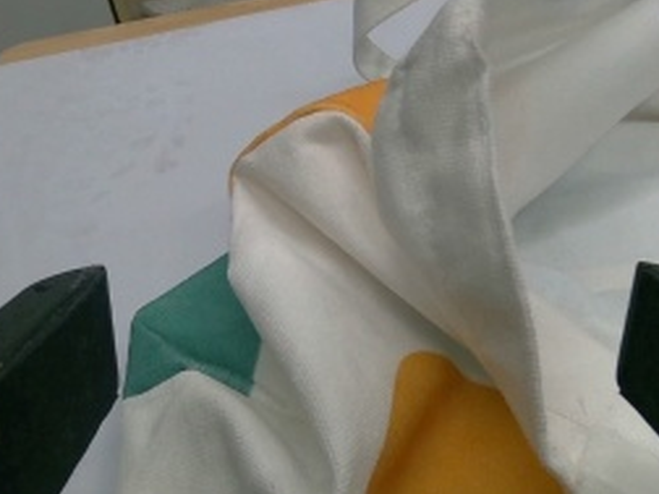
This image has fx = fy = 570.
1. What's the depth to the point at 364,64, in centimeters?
roughly 28 cm
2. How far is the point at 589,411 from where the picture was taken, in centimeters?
roughly 14 cm
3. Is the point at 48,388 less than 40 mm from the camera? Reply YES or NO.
NO
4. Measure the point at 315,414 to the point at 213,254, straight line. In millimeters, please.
roughly 122 mm
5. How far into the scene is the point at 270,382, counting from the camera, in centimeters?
roughly 17 cm
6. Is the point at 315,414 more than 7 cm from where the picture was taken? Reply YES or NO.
YES
